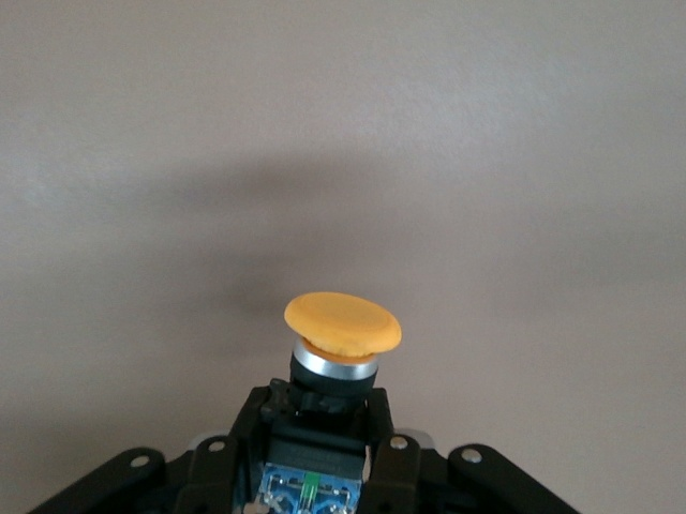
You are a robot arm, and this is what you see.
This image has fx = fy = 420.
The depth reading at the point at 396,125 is 11.1 inches.
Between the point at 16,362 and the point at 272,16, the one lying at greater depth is the point at 16,362.
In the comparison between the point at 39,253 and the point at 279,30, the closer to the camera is the point at 279,30.
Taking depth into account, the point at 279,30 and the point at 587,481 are 16.8 inches apart.
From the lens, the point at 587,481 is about 13.7 inches away.
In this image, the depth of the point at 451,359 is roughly 12.8 inches.
